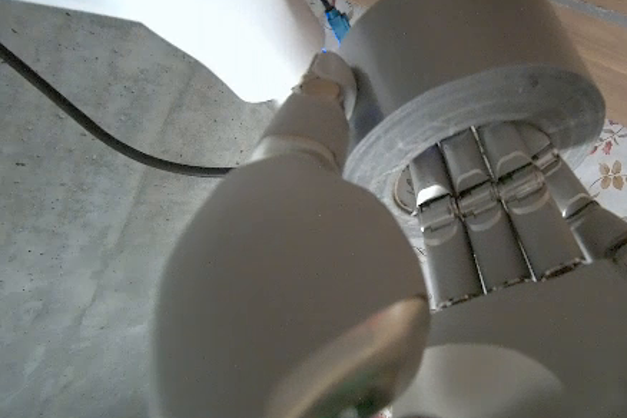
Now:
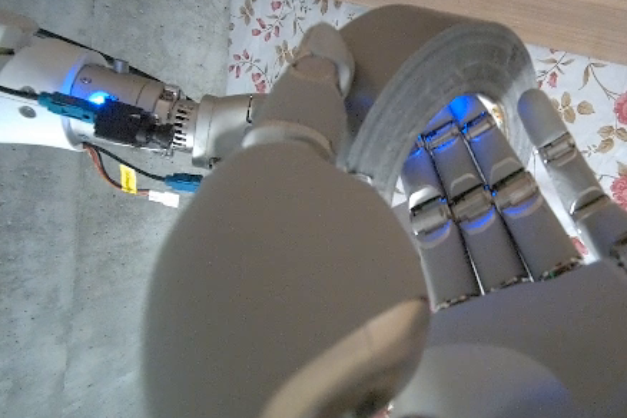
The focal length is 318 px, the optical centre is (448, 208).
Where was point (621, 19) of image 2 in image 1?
out of view
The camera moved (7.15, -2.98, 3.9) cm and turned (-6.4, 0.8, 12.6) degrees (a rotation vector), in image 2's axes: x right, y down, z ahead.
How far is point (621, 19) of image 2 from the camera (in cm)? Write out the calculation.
Same point in image 1: out of view, so can't triangulate
Depth ≈ 34.4 cm
